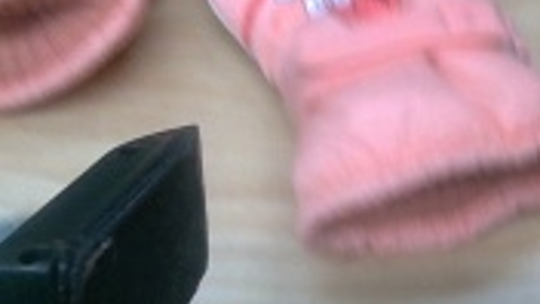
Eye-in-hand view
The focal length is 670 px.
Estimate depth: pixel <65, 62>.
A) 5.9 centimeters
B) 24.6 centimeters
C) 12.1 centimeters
B
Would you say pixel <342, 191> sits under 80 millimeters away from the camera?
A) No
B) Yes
A
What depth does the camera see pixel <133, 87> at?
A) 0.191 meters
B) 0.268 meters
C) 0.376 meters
B
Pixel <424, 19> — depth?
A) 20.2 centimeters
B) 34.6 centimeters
A
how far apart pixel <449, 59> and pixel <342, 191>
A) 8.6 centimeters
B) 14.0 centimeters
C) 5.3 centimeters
C
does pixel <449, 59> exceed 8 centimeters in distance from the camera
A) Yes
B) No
A
